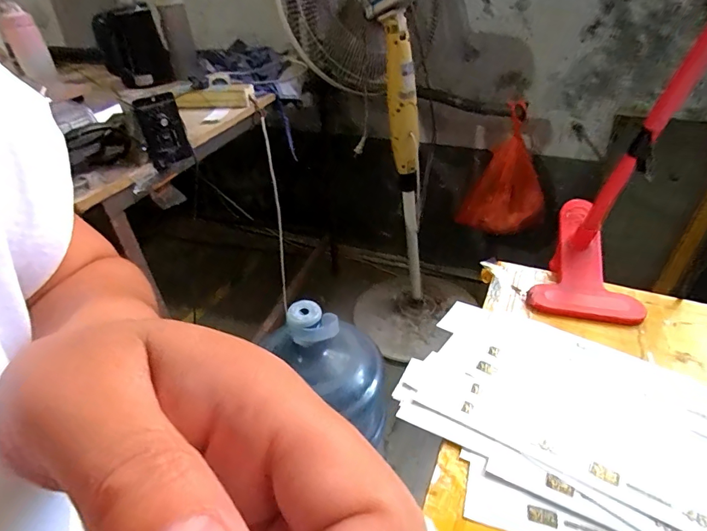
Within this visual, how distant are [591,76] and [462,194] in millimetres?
431

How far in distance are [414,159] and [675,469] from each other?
903 mm

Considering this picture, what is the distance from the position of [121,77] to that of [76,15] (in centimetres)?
62.2

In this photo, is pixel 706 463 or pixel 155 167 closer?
pixel 706 463

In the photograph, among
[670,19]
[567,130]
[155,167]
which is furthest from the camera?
[567,130]

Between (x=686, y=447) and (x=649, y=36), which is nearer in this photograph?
(x=686, y=447)

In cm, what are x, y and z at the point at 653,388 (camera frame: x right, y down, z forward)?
(16.4, 6.7, 23.0)

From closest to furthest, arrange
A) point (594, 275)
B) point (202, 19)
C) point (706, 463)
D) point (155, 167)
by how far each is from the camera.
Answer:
1. point (706, 463)
2. point (594, 275)
3. point (155, 167)
4. point (202, 19)

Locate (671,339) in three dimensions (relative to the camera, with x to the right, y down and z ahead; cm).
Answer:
(20.7, 4.8, 27.4)

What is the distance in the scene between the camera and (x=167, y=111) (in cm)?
61.7

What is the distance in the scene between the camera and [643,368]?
0.242 meters

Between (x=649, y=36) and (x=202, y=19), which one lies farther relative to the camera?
(x=202, y=19)

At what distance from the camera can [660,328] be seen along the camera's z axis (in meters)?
0.282

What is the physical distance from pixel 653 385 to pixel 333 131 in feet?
4.111

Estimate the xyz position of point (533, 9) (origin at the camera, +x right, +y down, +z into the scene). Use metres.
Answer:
(0.435, -0.618, 1.019)

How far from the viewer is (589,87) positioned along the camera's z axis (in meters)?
1.047

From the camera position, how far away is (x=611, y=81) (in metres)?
1.022

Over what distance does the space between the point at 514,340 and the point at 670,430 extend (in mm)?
88

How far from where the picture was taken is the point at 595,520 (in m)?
0.186

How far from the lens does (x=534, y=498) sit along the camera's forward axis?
19.6cm

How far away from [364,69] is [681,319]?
2.755 ft

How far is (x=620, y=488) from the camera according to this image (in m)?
0.195

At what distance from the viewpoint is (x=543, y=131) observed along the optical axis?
1.161m
